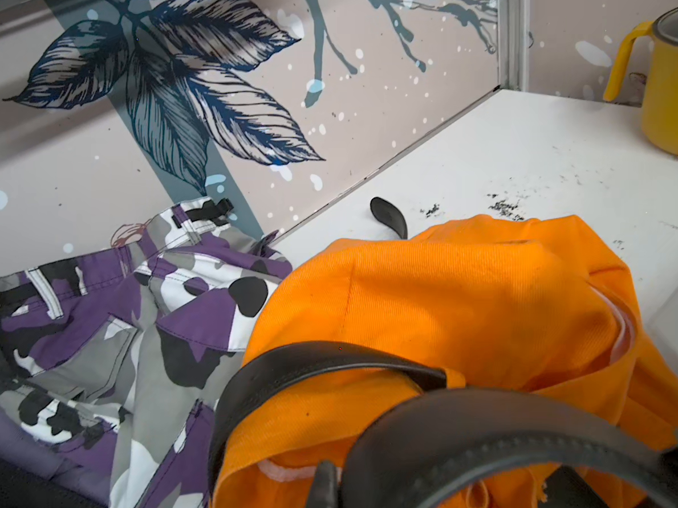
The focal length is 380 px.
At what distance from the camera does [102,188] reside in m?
0.465

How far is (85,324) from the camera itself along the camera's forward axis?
42.6 cm

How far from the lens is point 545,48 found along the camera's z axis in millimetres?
695

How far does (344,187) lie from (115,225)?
343mm

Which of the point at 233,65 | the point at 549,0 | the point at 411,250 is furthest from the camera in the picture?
the point at 549,0

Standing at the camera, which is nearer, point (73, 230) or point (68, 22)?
point (68, 22)

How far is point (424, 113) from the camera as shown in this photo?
0.699 metres

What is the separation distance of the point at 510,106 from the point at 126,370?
0.681 meters

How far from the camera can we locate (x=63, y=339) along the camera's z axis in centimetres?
40.6

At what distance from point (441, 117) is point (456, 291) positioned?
0.567 metres

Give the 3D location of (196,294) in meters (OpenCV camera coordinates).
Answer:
(-0.139, 0.037, 0.378)

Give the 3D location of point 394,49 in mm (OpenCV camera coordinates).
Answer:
(89, -307, 619)

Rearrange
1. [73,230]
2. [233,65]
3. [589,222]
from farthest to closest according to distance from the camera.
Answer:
[233,65] > [73,230] > [589,222]

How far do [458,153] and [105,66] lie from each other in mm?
483

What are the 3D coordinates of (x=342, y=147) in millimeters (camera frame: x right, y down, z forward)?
(7, -163, 632)

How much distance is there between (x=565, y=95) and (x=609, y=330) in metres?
0.640

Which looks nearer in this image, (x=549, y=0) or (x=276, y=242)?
(x=276, y=242)

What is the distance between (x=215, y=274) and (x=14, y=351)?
0.618 feet

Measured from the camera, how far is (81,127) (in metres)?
0.434

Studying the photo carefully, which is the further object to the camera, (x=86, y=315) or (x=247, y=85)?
(x=247, y=85)

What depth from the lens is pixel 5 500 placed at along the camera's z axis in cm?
29.7

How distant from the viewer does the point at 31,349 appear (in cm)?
36.6

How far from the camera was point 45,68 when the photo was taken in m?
0.400
